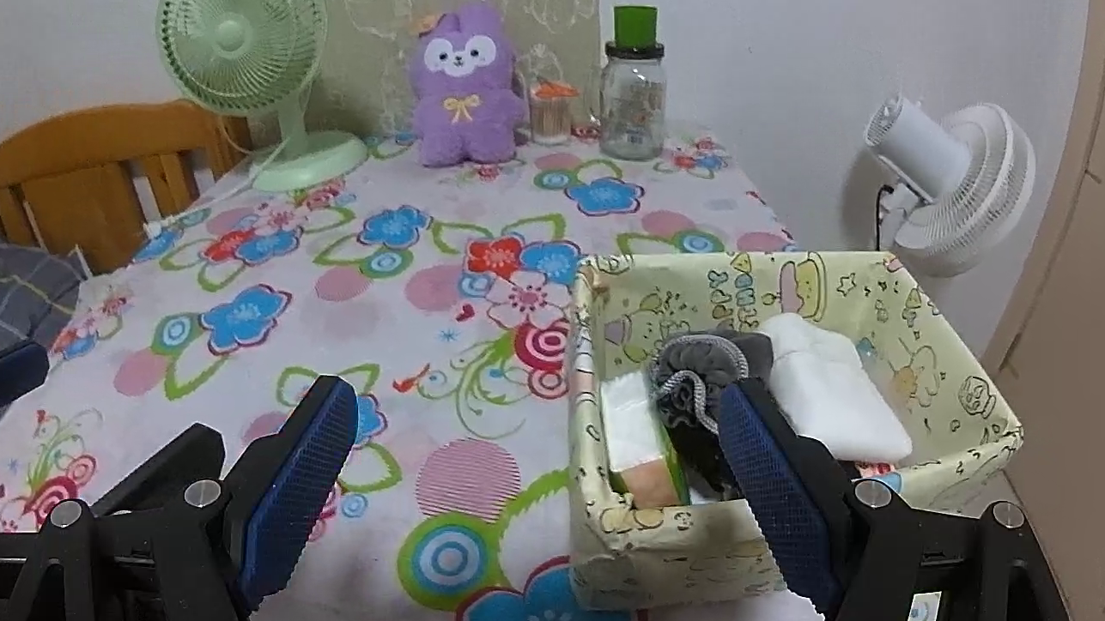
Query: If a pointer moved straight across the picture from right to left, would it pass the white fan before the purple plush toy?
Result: yes
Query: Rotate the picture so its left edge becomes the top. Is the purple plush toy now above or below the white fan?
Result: above
